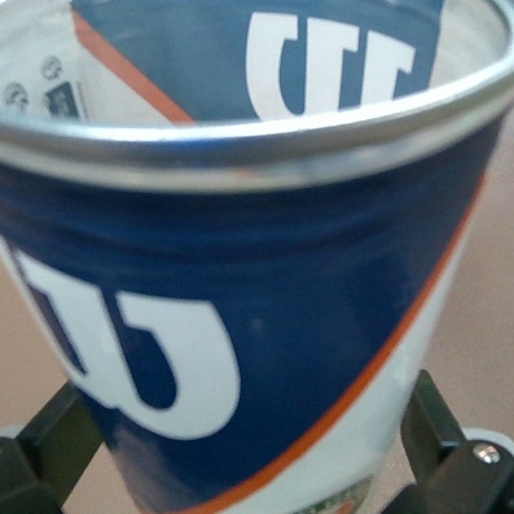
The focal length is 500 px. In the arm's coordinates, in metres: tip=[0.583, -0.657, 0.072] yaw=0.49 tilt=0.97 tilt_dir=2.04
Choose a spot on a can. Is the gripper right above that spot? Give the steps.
Can: pixel (304, 174)
Going straight down, the gripper lands at: (258, 489)
Offset right in the image ~ 0.012 m
Offset up in the image ~ -0.021 m, after correcting for the viewing angle (in raw pixels, the point is above the landing spot)
Image right, in the arm's axes = (cos(yaw), sin(yaw)) = (cos(0.49), sin(0.49)) = (0.882, 0.471)
Image up, in the arm's axes = (-sin(yaw), cos(yaw)) = (-0.471, 0.882)
Move = offset right * image right + offset up * image up = 0.012 * (0.882, 0.471) + (-0.021) * (-0.471, 0.882) = (0.020, -0.013) m
New position = tip + move = (0.583, -0.657) + (0.020, -0.013) = (0.603, -0.670) m
Length of the move = sqrt(0.020**2 + (-0.013)**2) = 0.024 m
Lined up (within 0.02 m)? 0.024 >= 0.02, so no
